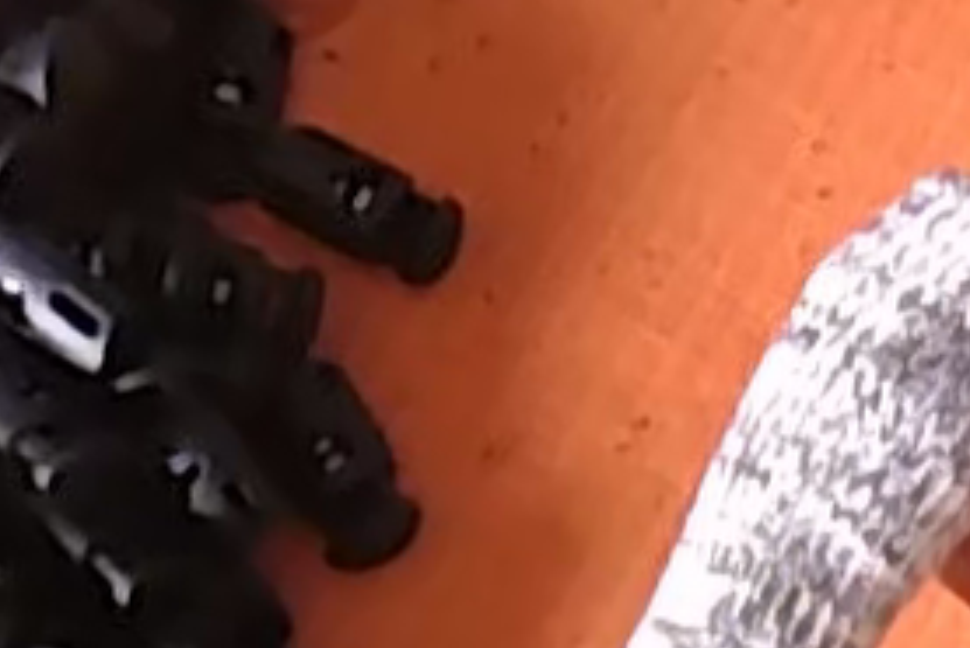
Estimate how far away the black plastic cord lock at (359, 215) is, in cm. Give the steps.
Edges: (260, 152), (458, 257)
True size ≈ 3.1 cm
Size in pixels = √((458 − 260)² + (257 − 152)²) = 224 px
Focal length ≈ 2240 px
Distance = focal length × true size ÷ size in pixels = 2240 × 3.1 ÷ 224 = 31.0 cm
